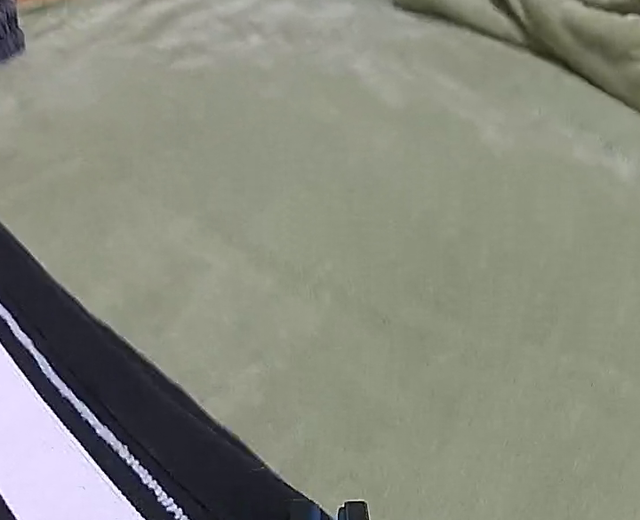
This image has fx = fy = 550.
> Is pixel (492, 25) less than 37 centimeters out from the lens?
no
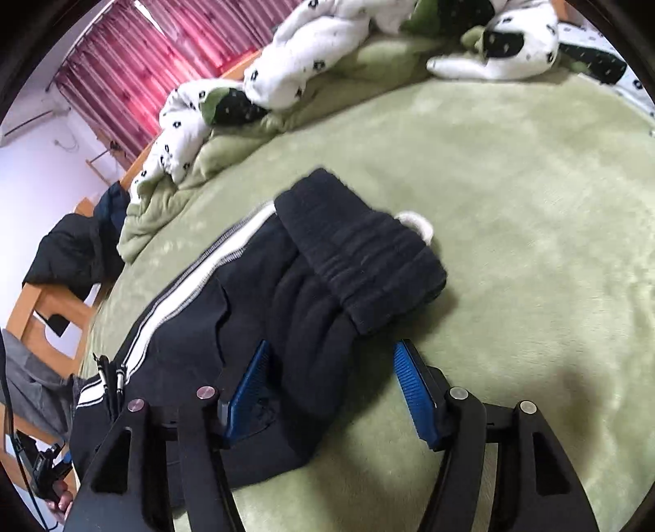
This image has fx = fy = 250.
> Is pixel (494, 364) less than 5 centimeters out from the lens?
no
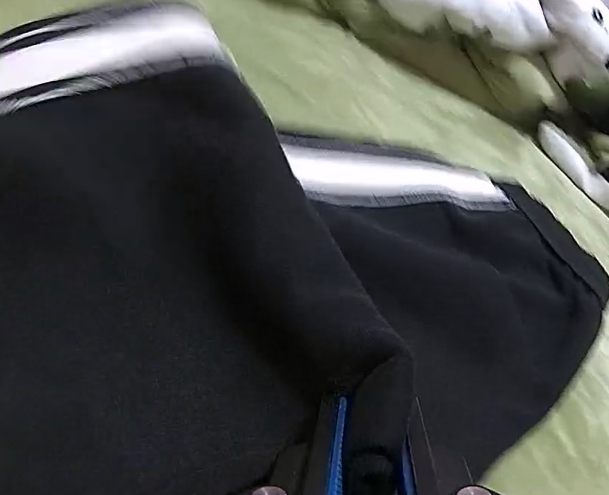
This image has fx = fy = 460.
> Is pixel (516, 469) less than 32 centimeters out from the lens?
yes
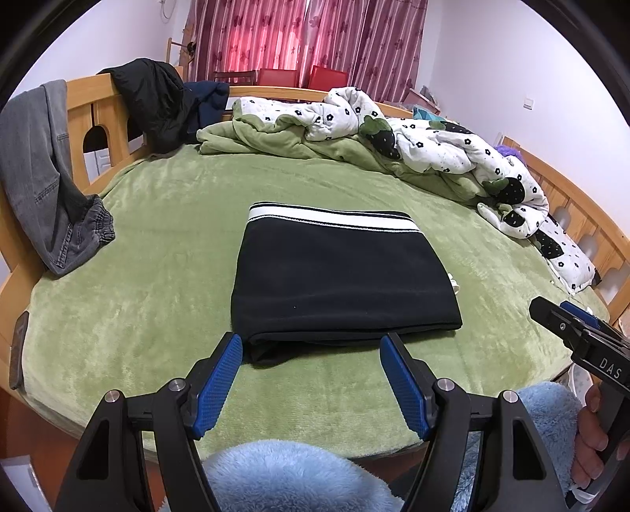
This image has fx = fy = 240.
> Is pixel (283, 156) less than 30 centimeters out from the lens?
no
